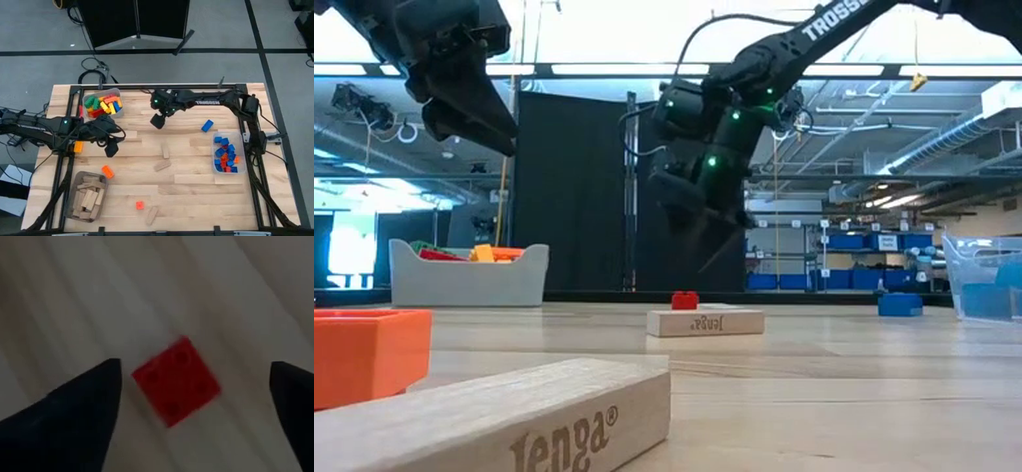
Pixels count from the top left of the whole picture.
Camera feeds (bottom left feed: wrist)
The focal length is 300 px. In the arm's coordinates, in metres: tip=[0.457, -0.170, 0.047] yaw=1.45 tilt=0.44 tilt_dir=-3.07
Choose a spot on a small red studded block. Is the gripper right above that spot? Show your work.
Small red studded block: at (175, 380)
Going straight down, the gripper lands at: (198, 363)
Gap right in the image ~ -0.011 m
Gap up in the image ~ -0.008 m
Image right, in the arm's axes = (cos(yaw), sin(yaw)) = (cos(1.45), sin(1.45)) = (0.121, 0.993)
Image up, in the arm's axes = (-sin(yaw), cos(yaw)) = (-0.993, 0.121)
Move = gap right * image right + gap up * image up = -0.011 * (0.121, 0.993) + (-0.008) * (-0.993, 0.121) = (0.007, -0.012) m
Goal = tip + move = (0.457, -0.170) + (0.007, -0.012) = (0.464, -0.182) m
Distance to move = sqrt(0.007**2 + (-0.012)**2) = 0.014 m
Lined up (within 0.02 m)? 0.014 < 0.02, so yes
